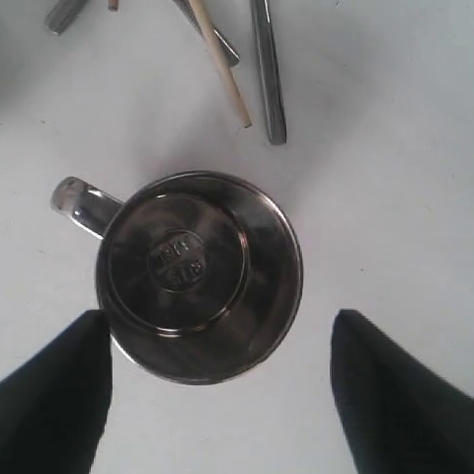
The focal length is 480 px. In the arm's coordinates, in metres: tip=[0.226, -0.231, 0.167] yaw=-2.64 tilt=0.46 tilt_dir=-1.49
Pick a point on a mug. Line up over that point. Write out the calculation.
Mug: pixel (200, 261)
Going straight down, the gripper lands at: (166, 291)
Error right in the picture ~ 0.019 m
Error up in the picture ~ 0.016 m
Picture right, in the arm's axes = (cos(yaw), sin(yaw)) = (cos(-2.64), sin(-2.64)) = (-0.877, -0.481)
Picture up, in the arm's axes = (-sin(yaw), cos(yaw)) = (0.481, -0.877)
Move = error right * picture right + error up * picture up = 0.019 * (-0.877, -0.481) + 0.016 * (0.481, -0.877) = (-0.009, -0.023) m
Target = tip + move = (0.226, -0.231) + (-0.009, -0.023) = (0.217, -0.254) m
Length of the move = sqrt((-0.009)**2 + (-0.023)**2) = 0.025 m
Lined up to begin with (within 0.02 m)? 0.025 >= 0.02, so no
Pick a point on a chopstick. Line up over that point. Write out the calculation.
Chopstick: pixel (231, 88)
Going straight down, the gripper lands at: (166, 291)
Error right in the picture ~ 0.036 m
Error up in the picture ~ 0.113 m
Picture right, in the arm's axes = (cos(yaw), sin(yaw)) = (cos(-2.64), sin(-2.64)) = (-0.877, -0.481)
Picture up, in the arm's axes = (-sin(yaw), cos(yaw)) = (0.481, -0.877)
Move = error right * picture right + error up * picture up = 0.036 * (-0.877, -0.481) + 0.113 * (0.481, -0.877) = (0.023, -0.116) m
Target = tip + move = (0.226, -0.231) + (0.023, -0.116) = (0.249, -0.347) m
Length of the move = sqrt(0.023**2 + (-0.116)**2) = 0.118 m
Lined up to begin with (within 0.02 m)? 0.118 >= 0.02, so no
